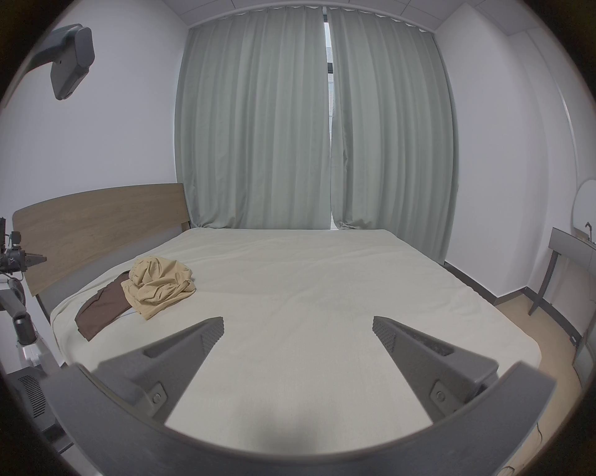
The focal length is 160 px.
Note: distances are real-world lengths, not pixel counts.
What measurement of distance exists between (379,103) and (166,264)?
1864mm

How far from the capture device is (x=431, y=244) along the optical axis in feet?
4.544

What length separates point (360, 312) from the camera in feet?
1.497

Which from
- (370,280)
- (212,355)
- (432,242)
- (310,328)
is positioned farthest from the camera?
(432,242)

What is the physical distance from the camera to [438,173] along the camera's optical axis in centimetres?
118.0

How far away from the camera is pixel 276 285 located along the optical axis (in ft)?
2.012

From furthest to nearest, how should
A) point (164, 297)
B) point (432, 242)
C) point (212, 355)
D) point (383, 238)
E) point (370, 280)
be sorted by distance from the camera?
point (432, 242) > point (383, 238) > point (370, 280) > point (164, 297) > point (212, 355)

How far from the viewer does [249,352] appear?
334 mm

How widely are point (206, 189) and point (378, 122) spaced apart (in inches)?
66.46

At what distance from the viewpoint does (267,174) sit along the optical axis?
1.350 meters

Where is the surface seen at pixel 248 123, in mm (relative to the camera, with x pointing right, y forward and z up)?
(-434, 1210, 1021)

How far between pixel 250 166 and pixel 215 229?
674mm

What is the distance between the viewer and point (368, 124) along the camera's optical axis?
3.666 ft

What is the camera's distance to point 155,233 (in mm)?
1034

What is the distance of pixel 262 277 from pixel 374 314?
454 millimetres

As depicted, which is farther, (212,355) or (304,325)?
(304,325)

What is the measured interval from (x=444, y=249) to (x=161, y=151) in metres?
3.048

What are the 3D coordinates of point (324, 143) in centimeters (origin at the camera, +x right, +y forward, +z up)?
(22.5, 122.9, 80.2)

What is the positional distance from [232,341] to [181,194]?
154.2cm

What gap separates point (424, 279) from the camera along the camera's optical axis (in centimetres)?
60.6

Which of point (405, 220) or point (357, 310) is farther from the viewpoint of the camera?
point (405, 220)

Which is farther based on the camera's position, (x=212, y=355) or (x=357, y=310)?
(x=357, y=310)

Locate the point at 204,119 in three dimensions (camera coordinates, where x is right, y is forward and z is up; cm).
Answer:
(-88.5, 117.3, 112.8)
